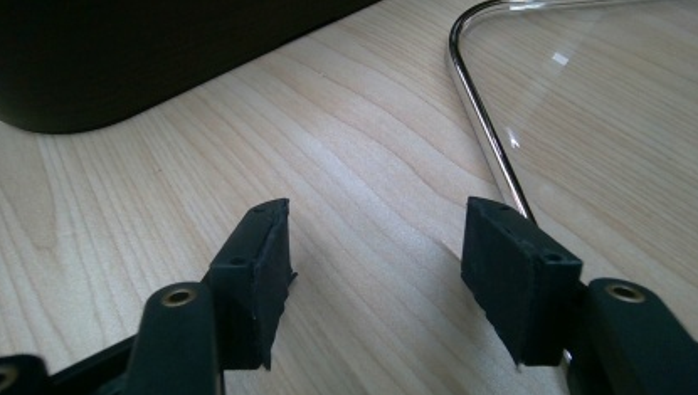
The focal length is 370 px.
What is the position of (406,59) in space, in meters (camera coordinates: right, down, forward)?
(0.025, -0.059, 0.157)

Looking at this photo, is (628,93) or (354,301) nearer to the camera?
(354,301)

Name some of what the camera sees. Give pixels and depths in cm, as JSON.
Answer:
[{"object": "bare worktop", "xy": [352, 140], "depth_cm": 13.4}]

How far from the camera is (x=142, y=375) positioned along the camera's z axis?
0.044 metres

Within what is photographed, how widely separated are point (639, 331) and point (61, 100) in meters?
0.163

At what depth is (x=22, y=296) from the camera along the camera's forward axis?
4.05 inches

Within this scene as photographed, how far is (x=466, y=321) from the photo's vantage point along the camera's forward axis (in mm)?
100

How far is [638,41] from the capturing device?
0.164m

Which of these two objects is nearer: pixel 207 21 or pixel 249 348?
pixel 249 348

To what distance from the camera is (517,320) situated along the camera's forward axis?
0.069 metres

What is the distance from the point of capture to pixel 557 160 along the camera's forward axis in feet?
0.422

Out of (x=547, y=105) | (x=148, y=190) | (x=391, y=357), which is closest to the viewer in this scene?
(x=391, y=357)

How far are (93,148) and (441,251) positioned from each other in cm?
12.7

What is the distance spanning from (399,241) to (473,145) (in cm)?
4.8

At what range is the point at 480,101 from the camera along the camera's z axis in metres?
0.143

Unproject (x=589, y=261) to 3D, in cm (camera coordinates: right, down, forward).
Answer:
(7.2, 1.9, 10.9)

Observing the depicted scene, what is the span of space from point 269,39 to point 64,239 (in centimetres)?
10.6

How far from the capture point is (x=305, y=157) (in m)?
0.129
